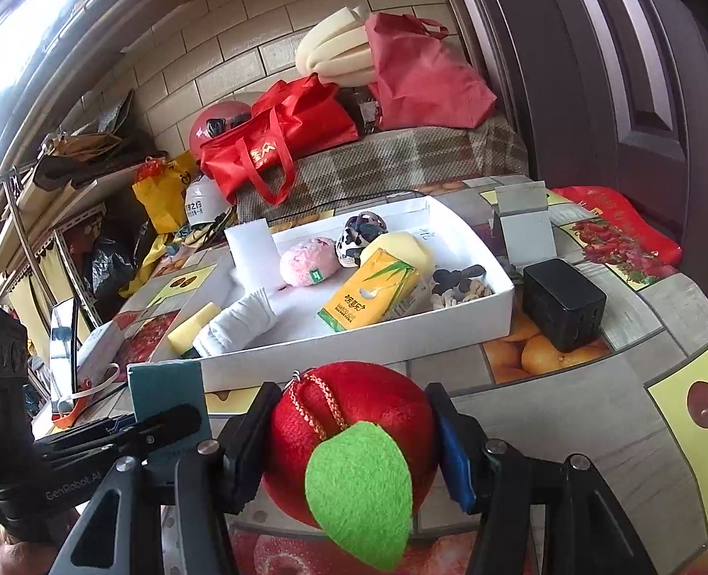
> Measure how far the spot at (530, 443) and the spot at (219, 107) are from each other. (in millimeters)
Just about 1012 mm.
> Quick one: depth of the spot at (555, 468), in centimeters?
I'd say 6.1 cm.
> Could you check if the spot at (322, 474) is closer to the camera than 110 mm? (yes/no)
yes
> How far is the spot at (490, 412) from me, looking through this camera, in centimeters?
Estimated at 15.3 cm.
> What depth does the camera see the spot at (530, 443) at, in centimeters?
12.5 cm, roughly.
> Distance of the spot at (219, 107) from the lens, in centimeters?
Roughly 73.4 cm from the viewpoint.
